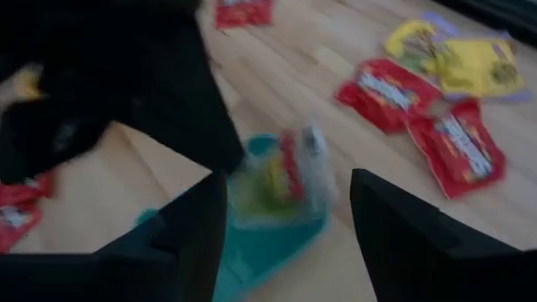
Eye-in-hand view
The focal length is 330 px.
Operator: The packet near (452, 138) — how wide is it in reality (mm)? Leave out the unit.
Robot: 58
